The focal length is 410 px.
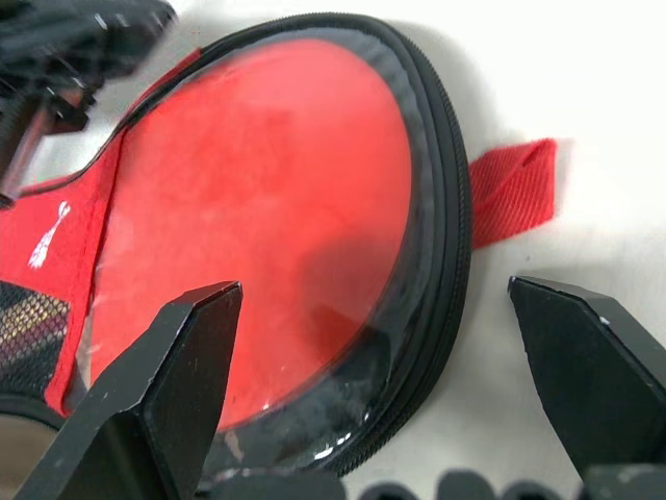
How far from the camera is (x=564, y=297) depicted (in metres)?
0.081

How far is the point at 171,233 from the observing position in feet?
0.525

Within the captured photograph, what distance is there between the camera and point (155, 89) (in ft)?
0.604

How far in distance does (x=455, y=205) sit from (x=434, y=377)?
0.042 meters

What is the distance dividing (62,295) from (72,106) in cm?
8.6

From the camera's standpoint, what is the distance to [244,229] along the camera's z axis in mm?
143

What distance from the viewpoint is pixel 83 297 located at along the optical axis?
172 millimetres

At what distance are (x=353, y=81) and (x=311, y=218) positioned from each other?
45 mm

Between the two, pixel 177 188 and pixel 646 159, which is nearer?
pixel 646 159

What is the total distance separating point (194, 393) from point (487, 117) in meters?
0.112

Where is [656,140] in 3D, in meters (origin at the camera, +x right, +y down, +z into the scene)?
(0.083, -0.028, 0.103)

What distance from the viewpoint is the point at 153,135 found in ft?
0.575

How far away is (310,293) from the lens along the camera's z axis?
0.396ft

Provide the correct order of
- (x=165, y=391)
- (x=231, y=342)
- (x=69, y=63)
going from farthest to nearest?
1. (x=69, y=63)
2. (x=231, y=342)
3. (x=165, y=391)

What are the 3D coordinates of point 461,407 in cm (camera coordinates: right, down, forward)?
(3.6, 4.3, 11.1)

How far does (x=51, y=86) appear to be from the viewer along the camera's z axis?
16.5 cm

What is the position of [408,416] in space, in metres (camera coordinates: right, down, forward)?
(0.020, 0.041, 0.101)

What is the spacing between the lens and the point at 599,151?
108 mm

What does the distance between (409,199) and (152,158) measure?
11.8 centimetres

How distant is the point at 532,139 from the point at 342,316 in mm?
74

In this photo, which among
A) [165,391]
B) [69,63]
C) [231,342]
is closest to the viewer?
[165,391]

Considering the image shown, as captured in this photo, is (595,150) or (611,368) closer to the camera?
(611,368)
